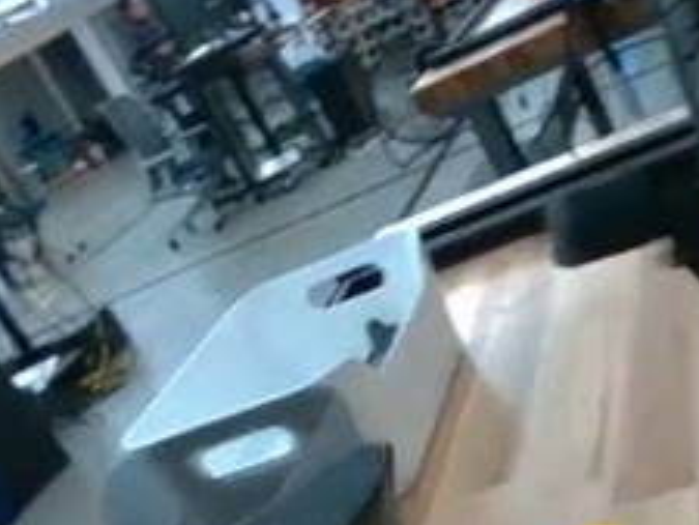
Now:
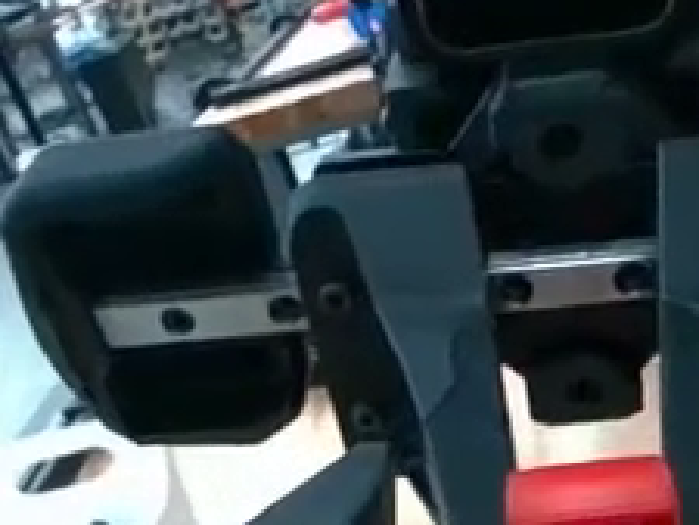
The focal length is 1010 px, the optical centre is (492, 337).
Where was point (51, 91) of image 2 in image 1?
[282, 107]
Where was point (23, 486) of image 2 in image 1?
[318, 303]
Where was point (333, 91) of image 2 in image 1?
[534, 38]
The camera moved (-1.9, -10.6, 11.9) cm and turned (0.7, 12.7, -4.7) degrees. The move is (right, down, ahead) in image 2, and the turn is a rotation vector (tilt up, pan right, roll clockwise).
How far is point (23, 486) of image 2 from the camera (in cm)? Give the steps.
Same point in image 1: (318, 303)
Lens distortion: small
With the camera's turn undone = (318, 303) rotated by (-0.7, -12.7, 4.7) degrees = (78, 289)
Shift in y = 289 − 486 = -197 px
Pixels from centre = 289 − 337 = -48 px
Depth = (focal length × move down − pixels from centre × move ahead) / shift = (1010 × (-10.6) − (-48) × 11.9) / (-197) = (-10706 − (-571.2)) / (-197) = -10134.8 / (-197) = 51.4 cm
